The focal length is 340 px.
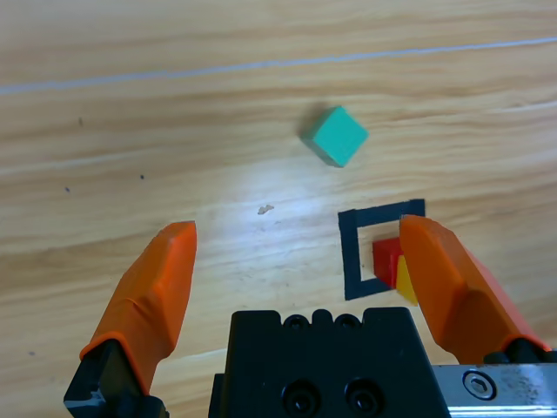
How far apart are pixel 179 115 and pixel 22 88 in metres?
0.132

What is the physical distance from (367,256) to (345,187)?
83 millimetres

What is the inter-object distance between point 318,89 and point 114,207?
8.93 inches

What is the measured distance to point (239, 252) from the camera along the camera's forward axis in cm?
35.3

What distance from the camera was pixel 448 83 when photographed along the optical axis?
1.181ft

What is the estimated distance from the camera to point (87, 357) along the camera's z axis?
0.078 meters

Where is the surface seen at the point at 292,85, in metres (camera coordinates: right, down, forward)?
(0.015, -0.122, 0.332)

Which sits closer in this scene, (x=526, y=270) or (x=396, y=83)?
(x=396, y=83)

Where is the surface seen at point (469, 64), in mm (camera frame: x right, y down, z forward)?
(204, -156, 360)

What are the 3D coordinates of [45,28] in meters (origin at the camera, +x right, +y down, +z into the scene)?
(-0.195, -0.154, 0.285)

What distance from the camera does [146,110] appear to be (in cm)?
31.1

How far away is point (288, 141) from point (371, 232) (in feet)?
0.445

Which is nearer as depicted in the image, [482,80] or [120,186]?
[120,186]

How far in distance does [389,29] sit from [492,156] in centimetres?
18.4

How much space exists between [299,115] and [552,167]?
1.035 feet

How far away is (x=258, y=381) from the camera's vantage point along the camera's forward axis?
65mm

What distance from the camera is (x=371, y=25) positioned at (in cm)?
33.4

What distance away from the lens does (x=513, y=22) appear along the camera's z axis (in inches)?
14.17

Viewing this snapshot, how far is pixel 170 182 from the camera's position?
0.327 metres

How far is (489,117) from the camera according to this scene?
37.6 centimetres

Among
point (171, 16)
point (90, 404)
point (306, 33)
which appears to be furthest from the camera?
point (306, 33)

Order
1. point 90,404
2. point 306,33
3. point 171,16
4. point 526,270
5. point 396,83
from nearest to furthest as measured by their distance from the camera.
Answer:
point 90,404
point 171,16
point 306,33
point 396,83
point 526,270

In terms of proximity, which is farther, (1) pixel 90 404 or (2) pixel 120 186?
(2) pixel 120 186
